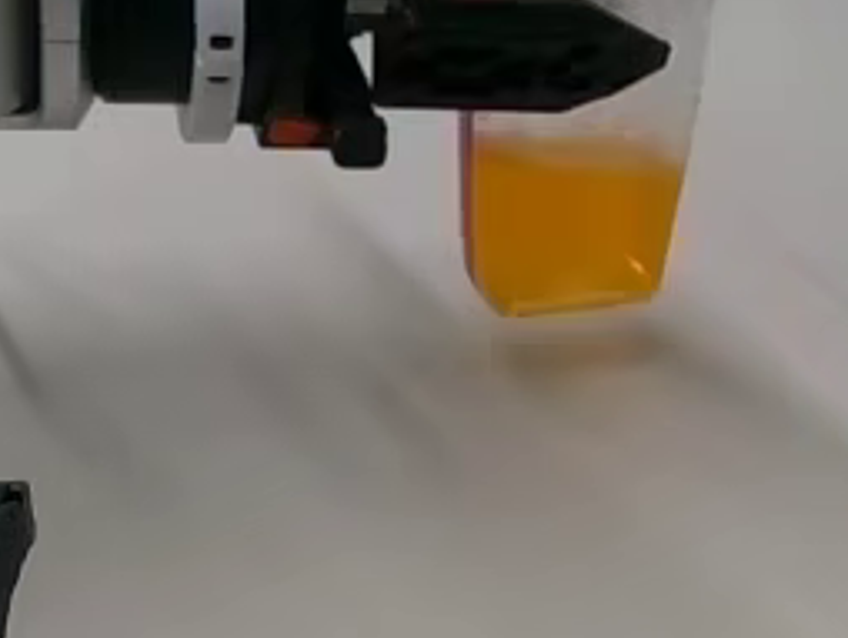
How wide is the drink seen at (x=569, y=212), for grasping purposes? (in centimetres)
about 5.9 cm
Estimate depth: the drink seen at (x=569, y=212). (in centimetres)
about 35.6 cm
